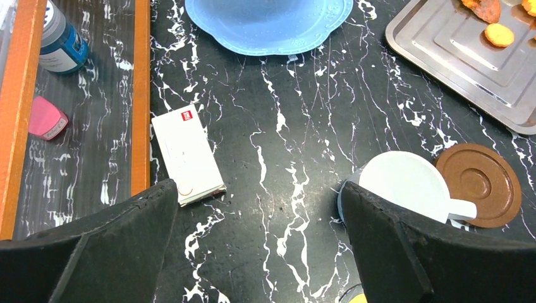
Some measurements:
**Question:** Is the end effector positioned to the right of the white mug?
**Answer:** no

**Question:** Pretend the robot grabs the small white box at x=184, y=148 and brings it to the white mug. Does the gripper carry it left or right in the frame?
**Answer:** right

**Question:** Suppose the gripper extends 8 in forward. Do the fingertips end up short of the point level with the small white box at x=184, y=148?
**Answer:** no

